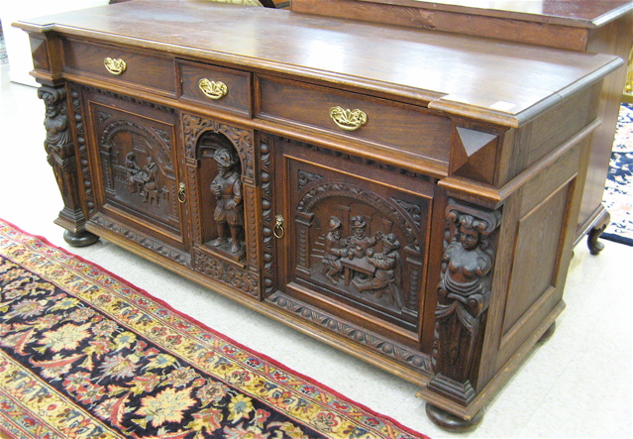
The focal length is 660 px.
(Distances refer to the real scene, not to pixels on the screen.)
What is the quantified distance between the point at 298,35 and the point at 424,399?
1.14m

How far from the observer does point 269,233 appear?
6.60 feet

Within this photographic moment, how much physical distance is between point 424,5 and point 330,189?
691 mm

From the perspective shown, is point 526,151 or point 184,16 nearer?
point 526,151

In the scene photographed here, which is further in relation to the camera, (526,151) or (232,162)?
(232,162)

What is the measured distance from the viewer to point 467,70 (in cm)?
165

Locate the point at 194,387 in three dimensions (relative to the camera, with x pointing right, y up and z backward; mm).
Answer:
(-345, -476, -1875)

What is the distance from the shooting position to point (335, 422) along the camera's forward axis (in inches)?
69.2

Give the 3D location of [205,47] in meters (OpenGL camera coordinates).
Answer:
(-0.32, 0.49, -1.90)

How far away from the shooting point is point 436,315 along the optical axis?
1.64m

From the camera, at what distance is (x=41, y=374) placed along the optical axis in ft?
6.33

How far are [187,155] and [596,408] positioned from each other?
141 centimetres

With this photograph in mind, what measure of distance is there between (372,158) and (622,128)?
9.22 feet

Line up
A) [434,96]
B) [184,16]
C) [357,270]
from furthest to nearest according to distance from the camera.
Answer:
[184,16] > [357,270] > [434,96]

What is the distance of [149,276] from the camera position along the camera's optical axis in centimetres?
246

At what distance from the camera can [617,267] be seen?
251cm

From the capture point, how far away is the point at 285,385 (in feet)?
6.20

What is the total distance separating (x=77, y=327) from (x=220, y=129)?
0.81 metres

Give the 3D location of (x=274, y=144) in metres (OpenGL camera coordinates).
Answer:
(-0.12, 0.22, -1.89)

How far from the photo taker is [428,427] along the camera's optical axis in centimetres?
175

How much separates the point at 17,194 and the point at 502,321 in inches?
92.6

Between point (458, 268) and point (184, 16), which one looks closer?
point (458, 268)

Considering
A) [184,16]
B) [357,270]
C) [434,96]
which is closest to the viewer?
[434,96]
